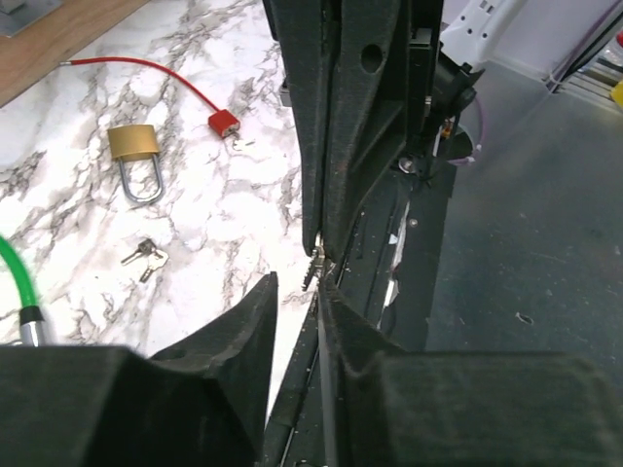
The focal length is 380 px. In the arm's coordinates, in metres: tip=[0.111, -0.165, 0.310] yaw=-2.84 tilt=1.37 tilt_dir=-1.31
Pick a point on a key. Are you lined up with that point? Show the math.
Key: at (159, 258)
Where the gripper would land if lowered vertically: (248, 385)
Error right in the image ≈ -0.115 m
Error up in the image ≈ 0.135 m
Image right, in the arm's axes = (cos(yaw), sin(yaw)) = (cos(-2.84), sin(-2.84)) = (-0.955, -0.297)
Image up, in the arm's axes = (-sin(yaw), cos(yaw)) = (0.297, -0.955)
Move = error right × image right + error up × image up = -0.115 × (-0.955, -0.297) + 0.135 × (0.297, -0.955) = (0.150, -0.095) m
New position = tip + move = (0.111, -0.165) + (0.150, -0.095) = (0.261, -0.260) m
Length of the move = √(0.150² + (-0.095)²) = 0.178 m
Lined up (within 0.02 m)? 0.178 ≥ 0.02, so no
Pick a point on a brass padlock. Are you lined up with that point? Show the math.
Brass padlock: at (132, 141)
Where the gripper would land if lowered vertically: (248, 385)
Error right in the image ≈ -0.171 m
Error up in the image ≈ 0.284 m
Image right, in the arm's axes = (cos(yaw), sin(yaw)) = (cos(-2.84), sin(-2.84)) = (-0.955, -0.297)
Image up, in the arm's axes = (-sin(yaw), cos(yaw)) = (0.297, -0.955)
Move = error right × image right + error up × image up = -0.171 × (-0.955, -0.297) + 0.284 × (0.297, -0.955) = (0.248, -0.220) m
New position = tip + move = (0.111, -0.165) + (0.248, -0.220) = (0.359, -0.385) m
Length of the move = √(0.248² + (-0.220)²) = 0.332 m
Lined up (within 0.02 m)? 0.332 ≥ 0.02, so no
